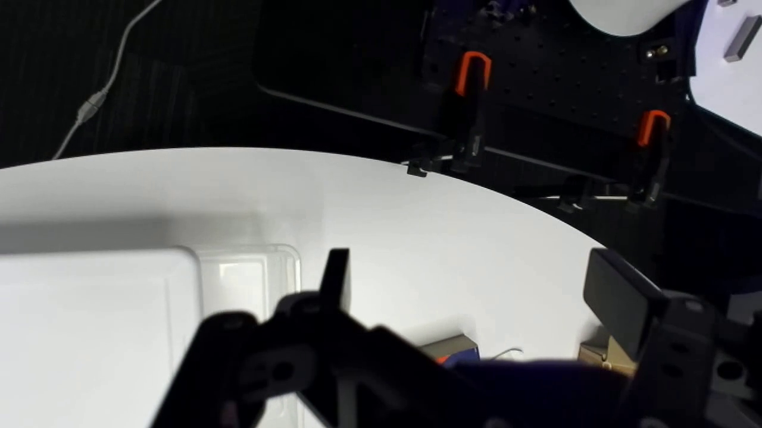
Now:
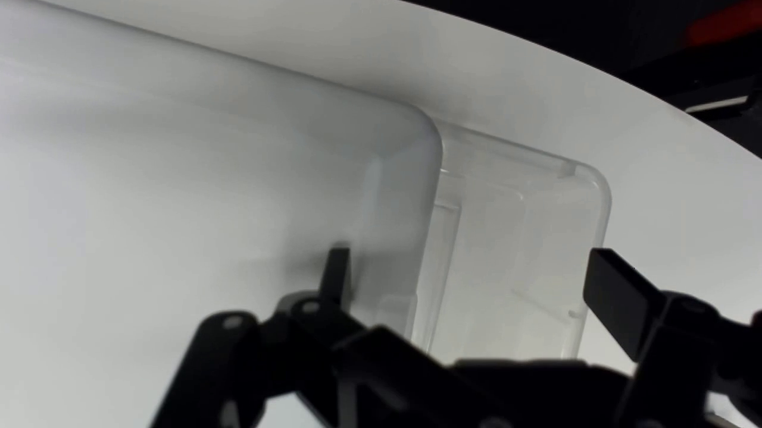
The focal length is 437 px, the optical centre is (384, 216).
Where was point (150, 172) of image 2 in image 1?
[68, 311]
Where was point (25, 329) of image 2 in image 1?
[29, 390]
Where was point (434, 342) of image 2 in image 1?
hidden
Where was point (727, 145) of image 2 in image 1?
[434, 176]
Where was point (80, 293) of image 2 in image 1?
[50, 369]
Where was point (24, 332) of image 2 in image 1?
[29, 392]
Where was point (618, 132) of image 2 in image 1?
[362, 187]
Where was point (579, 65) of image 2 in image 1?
[325, 155]
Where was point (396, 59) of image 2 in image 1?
[208, 181]
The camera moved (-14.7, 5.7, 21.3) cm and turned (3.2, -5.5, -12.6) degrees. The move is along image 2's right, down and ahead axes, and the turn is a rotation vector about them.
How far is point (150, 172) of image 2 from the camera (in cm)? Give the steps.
In image 1: (68, 311)
Lens distortion: small
Without the rotation = (68, 311) rotated by (-3.2, 5.5, 12.6) degrees = (111, 266)
Parallax in y = 266 - 172 = 94 px
Pixels from centre = 266 - 216 = 50 px
Depth = (focal length × move down - pixels from centre × move ahead) / parallax = (437 × 5.7 - 50 × 21.3) / 94 = (2490.9 - 1065) / 94 = 1425.9 / 94 = 15.2 cm
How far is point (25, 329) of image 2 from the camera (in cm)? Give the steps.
In image 1: (29, 390)
Lens distortion: small
Without the rotation = (29, 390) rotated by (-3.2, 5.5, 12.6) degrees = (59, 331)
Parallax in x = 59 - 25 = 34 px
Pixels from centre = 59 - 384 = -325 px
Depth = (focal length × move right - pixels from centre × move ahead) / parallax = (437 × (-14.7) - (-325) × 21.3) / 34 = (-6423.9 - (-6922.5)) / 34 = 498.6 / 34 = 14.7 cm
